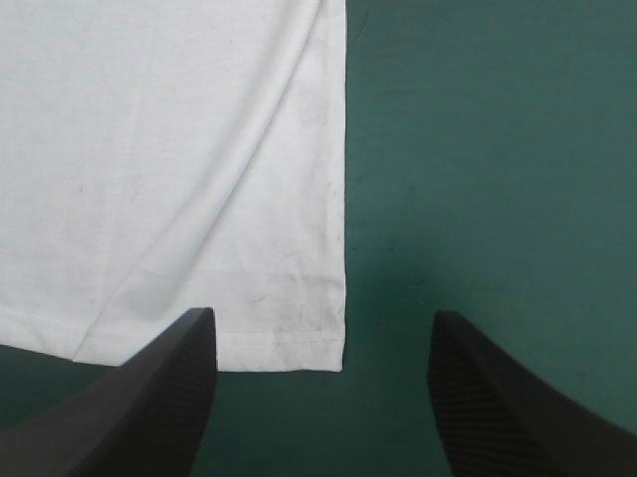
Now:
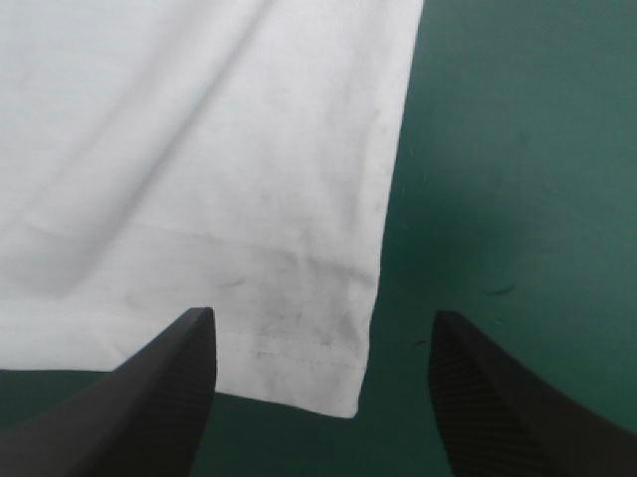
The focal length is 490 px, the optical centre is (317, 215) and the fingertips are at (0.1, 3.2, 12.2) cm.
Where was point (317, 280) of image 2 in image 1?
[309, 289]
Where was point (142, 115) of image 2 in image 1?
[201, 203]
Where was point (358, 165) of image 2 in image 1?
[324, 215]
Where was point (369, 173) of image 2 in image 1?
[330, 219]
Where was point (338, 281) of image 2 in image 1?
[322, 288]
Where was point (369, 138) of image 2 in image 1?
[327, 199]
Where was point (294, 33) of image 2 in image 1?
[280, 149]
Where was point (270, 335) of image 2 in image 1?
[284, 331]
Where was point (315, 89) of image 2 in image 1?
[295, 176]
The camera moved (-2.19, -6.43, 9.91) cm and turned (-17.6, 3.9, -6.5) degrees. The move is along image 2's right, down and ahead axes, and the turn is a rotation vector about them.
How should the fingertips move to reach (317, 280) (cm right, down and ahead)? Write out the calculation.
Same point in image 1: (309, 289)
Lens distortion: small
With the camera's turn undone = (309, 289) rotated by (17.6, -3.9, 6.5) degrees = (276, 134)
Shift in y = 134 - 280 = -146 px
Pixels from centre = 134 - 215 = -81 px
Depth = (focal length * move down - pixels from centre * move ahead) / shift = (490 * (-6.43) - (-81) * 9.91) / (-146) = (-3150.7 - (-802.71)) / (-146) = -2347.99 / (-146) = 16.1 cm
Right of the camera = (x - centre x) * depth / focal length = (317 - 317) * 16.1 / 490 = 0.0 cm
Down from the camera = (y - centre y) * depth / focal length = (280 - 215) * 16.1 / 490 = 2.1 cm
From the fingertips = (right, down, depth) - fingertips = (0.0, 2.1, 16.1) - (0.1, 3.2, 12.2) = (-0.1, -1.1, 3.9) cm
Between the fingers? no
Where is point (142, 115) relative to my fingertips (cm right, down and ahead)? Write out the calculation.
Same point in image 1: (201, 203)
Lens distortion: small
With the camera's turn undone = (201, 203) rotated by (17.6, -3.9, 6.5) degrees = (168, 28)
Shift in y = 28 - 115 = -87 px
Pixels from centre = 28 - 215 = -187 px
Depth = (focal length * move down - pixels from centre * move ahead) / shift = (490 * (-6.43) - (-187) * 9.91) / (-87) = (-3150.7 - (-1853.17)) / (-87) = -1297.53 / (-87) = 14.9 cm
Right of the camera = (x - centre x) * depth / focal length = (142 - 317) * 14.9 / 490 = -5.3 cm
Down from the camera = (y - centre y) * depth / focal length = (115 - 215) * 14.9 / 490 = -3.0 cm
From the fingertips = (right, down, depth) - fingertips = (-5.3, -3.0, 14.9) - (0.1, 3.2, 12.2) = (-5.4, -6.2, 2.7) cm
Between the fingers? no
